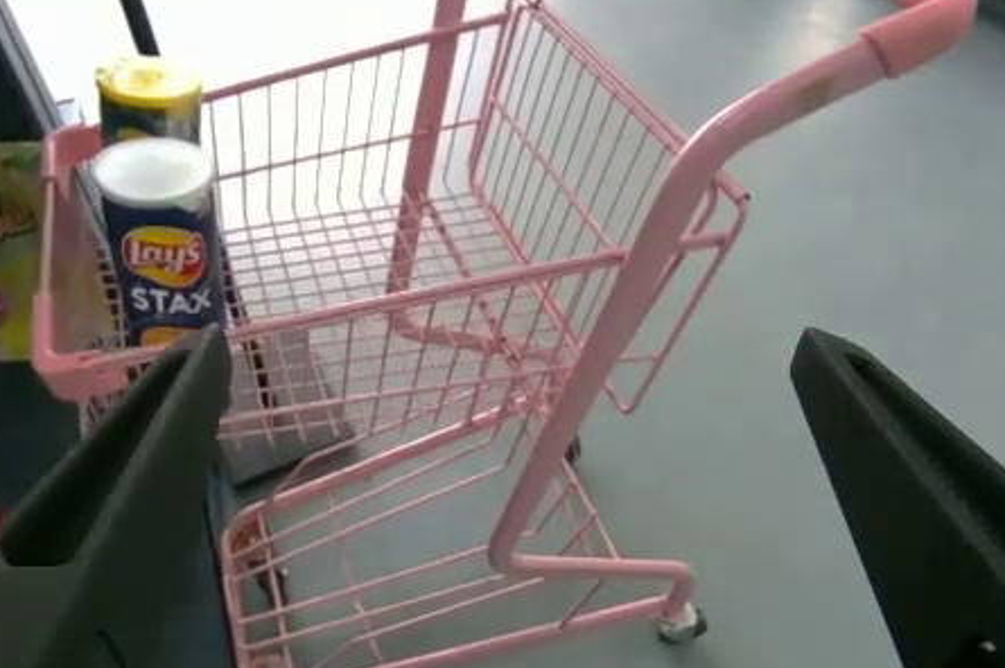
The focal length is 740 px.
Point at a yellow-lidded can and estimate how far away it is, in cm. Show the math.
Pixel: (150, 91)
Edges: (99, 102), (200, 97)
Size in the image = √((200 - 99)² + (102 - 97)²) = 101 px
True size ≈ 6.5 cm
Distance = focal length · true size / size in the image = 740 · 6.5 / 101 = 47.6 cm
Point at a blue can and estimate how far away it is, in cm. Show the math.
Pixel: (150, 172)
Edges: (106, 249), (217, 229)
Size in the image = √((217 - 106)² + (249 - 229)²) = 113 px
True size ≈ 6.7 cm
Distance = focal length · true size / size in the image = 740 · 6.7 / 113 = 43.9 cm
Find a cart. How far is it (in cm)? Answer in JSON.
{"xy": [421, 549], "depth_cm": 117.4}
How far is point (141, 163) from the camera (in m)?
0.429
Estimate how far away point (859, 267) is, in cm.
162.5
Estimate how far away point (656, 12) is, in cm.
262.2
